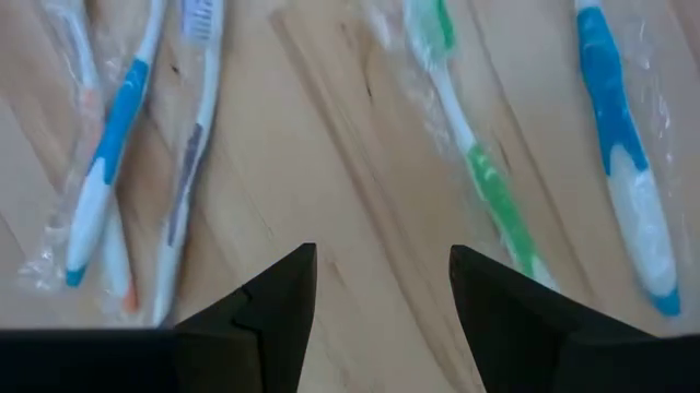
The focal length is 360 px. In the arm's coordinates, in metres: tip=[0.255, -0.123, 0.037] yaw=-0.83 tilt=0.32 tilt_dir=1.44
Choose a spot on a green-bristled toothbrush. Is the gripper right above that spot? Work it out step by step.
Green-bristled toothbrush: pixel (433, 16)
Spot straight below the gripper: (397, 226)
Error right in the image ≈ 0.013 m
Error up in the image ≈ 0.086 m
Image right, in the arm's axes = (cos(yaw), sin(yaw)) = (cos(-0.83), sin(-0.83)) = (0.675, -0.738)
Image up, in the arm's axes = (-sin(yaw), cos(yaw)) = (0.738, 0.675)
Move = error right × image right + error up × image up = 0.013 × (0.675, -0.738) + 0.086 × (0.738, 0.675) = (0.072, 0.048) m
Goal = tip + move = (0.255, -0.123) + (0.072, 0.048) = (0.327, -0.075) m
Distance to move = √(0.072² + 0.048²) = 0.087 m
Lined up (within 0.02 m)? 0.087 ≥ 0.02, so no
